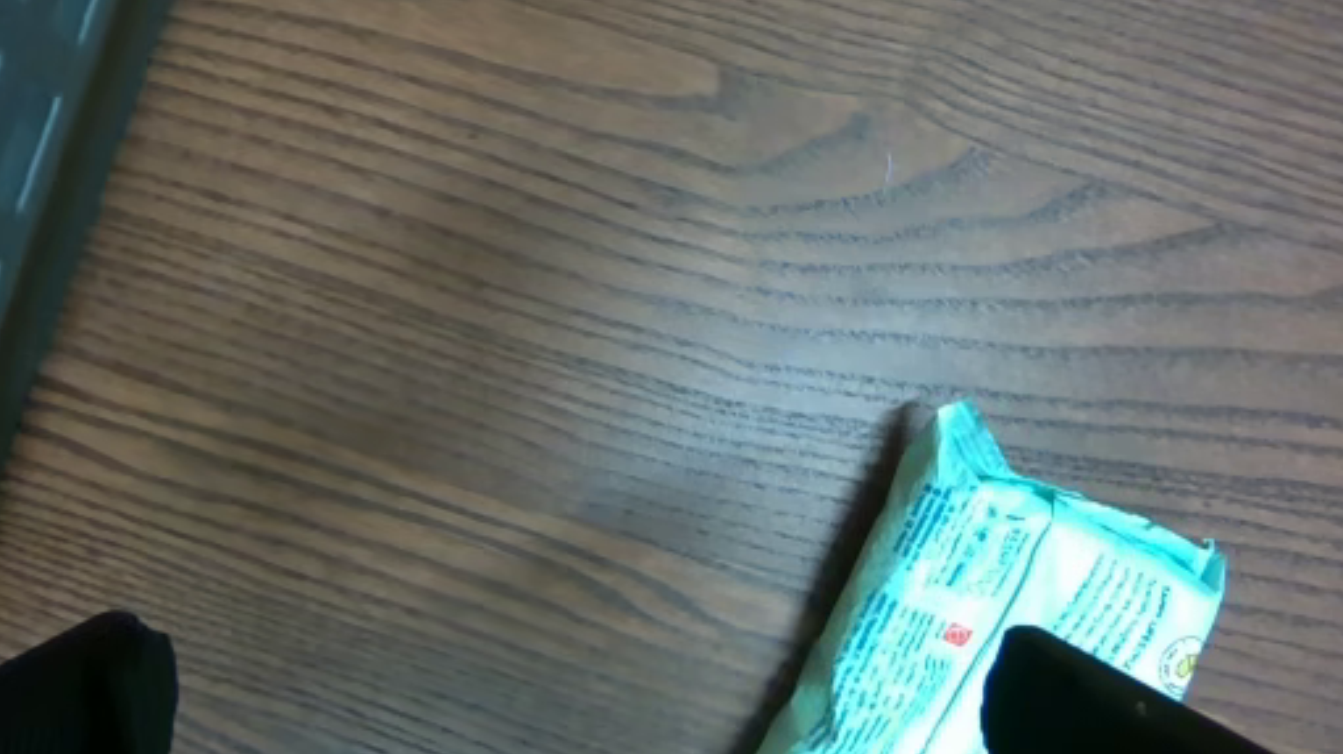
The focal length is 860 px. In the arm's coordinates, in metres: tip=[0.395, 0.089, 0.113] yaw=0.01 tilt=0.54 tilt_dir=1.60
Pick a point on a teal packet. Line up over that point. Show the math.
Teal packet: at (997, 555)
Going straight down, the gripper lands at: (572, 536)
Error right in the picture ≈ 0.091 m
Error up in the picture ≈ 0.000 m
Picture right, in the arm's axes = (cos(yaw), sin(yaw)) = (cos(0.01), sin(0.01)) = (1.000, 0.010)
Picture up, in the arm's axes = (-sin(yaw), cos(yaw)) = (-0.010, 1.000)
Move = error right × picture right + error up × picture up = 0.091 × (1.000, 0.010) + 0.000 × (-0.010, 1.000) = (0.091, 0.001) m
Target = tip + move = (0.395, 0.089) + (0.091, 0.001) = (0.486, 0.090) m
Length of the move = √(0.091² + 0.001²) = 0.091 m
Lined up already (within 0.02 m)? 0.091 ≥ 0.02, so no
